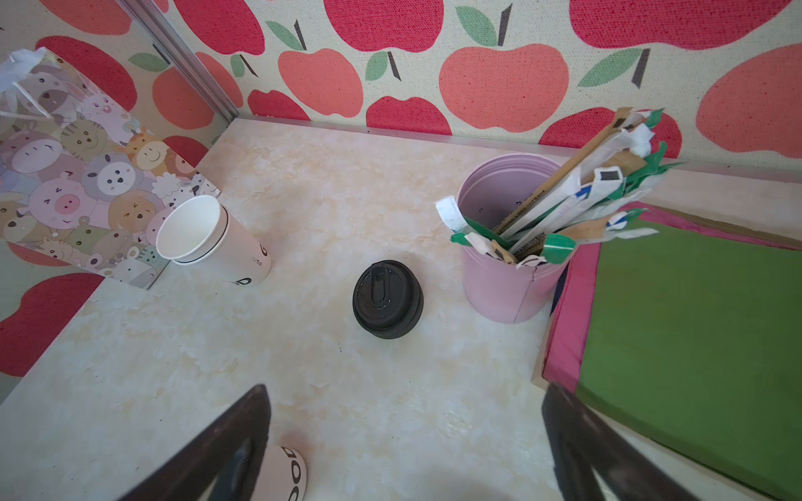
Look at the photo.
Measured across, the black round lid at pixel (x=387, y=300) comes to 9.1 centimetres.
From the lens, the pink straw holder at pixel (x=498, y=287) is about 25.5 centimetres away.
The actual distance between the green napkin at pixel (x=693, y=326) and the black round lid at pixel (x=387, y=300) is close to 30.3 centimetres.
